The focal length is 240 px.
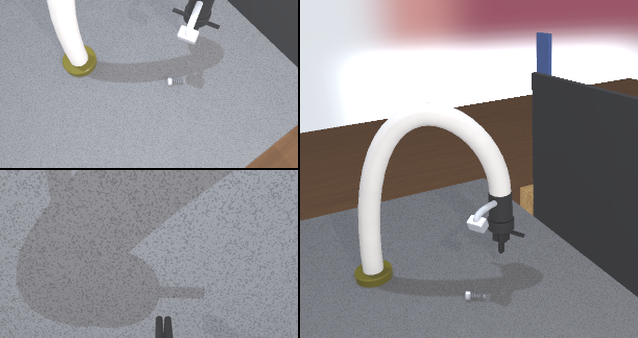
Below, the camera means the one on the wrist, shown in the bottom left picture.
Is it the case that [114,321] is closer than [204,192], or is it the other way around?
[204,192]

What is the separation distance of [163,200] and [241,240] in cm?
6.0

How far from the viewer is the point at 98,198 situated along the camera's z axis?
0.15m

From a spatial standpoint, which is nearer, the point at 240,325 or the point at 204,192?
the point at 204,192

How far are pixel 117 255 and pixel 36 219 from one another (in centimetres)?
5.8

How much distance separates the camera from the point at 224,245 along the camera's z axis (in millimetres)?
167

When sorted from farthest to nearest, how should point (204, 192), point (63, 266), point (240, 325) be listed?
point (240, 325), point (63, 266), point (204, 192)

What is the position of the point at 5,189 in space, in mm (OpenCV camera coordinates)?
(-90, -40, 152)

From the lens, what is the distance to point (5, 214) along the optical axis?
0.519 ft

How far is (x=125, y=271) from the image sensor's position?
175 millimetres

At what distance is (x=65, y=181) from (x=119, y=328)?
117 millimetres

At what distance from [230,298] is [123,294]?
0.08m

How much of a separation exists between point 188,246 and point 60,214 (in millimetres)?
88

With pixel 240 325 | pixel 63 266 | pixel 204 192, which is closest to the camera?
pixel 204 192

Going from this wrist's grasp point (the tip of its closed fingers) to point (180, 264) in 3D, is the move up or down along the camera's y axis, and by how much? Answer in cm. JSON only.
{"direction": "up", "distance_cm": 3.4}

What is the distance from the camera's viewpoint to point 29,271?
175 mm

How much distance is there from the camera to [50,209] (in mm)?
157

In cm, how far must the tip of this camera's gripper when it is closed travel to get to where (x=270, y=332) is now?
10.8

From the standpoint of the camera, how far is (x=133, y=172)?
0.15 m

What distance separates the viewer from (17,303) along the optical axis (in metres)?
0.19

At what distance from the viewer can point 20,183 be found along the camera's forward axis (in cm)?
15.0

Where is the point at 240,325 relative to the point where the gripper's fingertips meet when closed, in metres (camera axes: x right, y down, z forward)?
(0.065, 0.016, 0.052)

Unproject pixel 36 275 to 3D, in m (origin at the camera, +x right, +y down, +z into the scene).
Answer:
(-0.082, 0.016, 0.176)

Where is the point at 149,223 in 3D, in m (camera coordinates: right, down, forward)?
(0.000, -0.020, 0.160)

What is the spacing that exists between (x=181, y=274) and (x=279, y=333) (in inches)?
3.90

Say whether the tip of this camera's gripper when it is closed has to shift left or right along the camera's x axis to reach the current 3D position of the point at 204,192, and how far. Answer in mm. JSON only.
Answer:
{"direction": "right", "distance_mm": 27}
